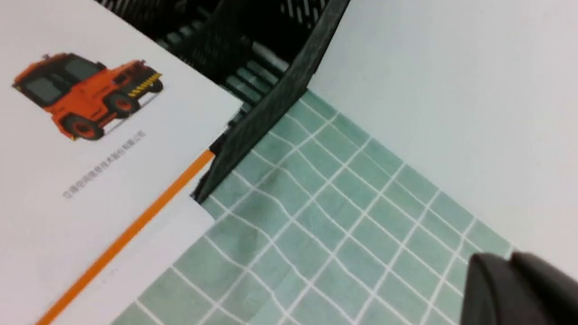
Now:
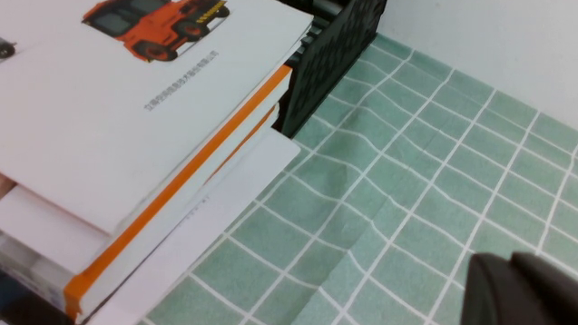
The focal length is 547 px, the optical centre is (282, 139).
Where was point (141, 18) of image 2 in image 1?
[73, 86]
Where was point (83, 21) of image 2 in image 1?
[14, 85]
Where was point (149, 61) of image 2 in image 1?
[74, 138]
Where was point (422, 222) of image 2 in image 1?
[319, 295]
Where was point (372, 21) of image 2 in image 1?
[304, 79]
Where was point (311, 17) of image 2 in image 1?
[243, 102]
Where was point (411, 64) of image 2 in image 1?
[334, 125]
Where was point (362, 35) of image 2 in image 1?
[292, 95]
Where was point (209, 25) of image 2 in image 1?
[140, 101]
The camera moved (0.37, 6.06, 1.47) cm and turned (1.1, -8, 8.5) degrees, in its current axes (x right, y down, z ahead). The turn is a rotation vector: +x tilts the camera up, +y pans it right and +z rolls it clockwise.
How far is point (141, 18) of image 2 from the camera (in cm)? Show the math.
Match in image 1: (73, 86)
Lens distortion: small
Corrected for the turn = (73, 86) rotated by (-1.1, 8, -8.5) degrees = (152, 123)
Parallax in y = 123 − 18 = 105 px
Pixels from centre = 123 − 139 = -16 px
Depth = (focal length × move down − pixels from centre × move ahead) / parallax = (547 × 6.06 − (-16) × 1.47) / 105 = (3314.82 − (-23.52)) / 105 = 3338.34 / 105 = 31.8 cm
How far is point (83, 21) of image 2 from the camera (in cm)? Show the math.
Match in image 1: (14, 85)
Lens distortion: small
Corrected for the turn = (14, 85) rotated by (-1.1, 8, -8.5) degrees = (99, 131)
Parallax in y = 131 − 21 = 110 px
Pixels from centre = 131 − 139 = -8 px
Depth = (focal length × move down − pixels from centre × move ahead) / parallax = (547 × 6.06 − (-8) × 1.47) / 110 = (3314.82 − (-11.76)) / 110 = 3326.58 / 110 = 30.2 cm
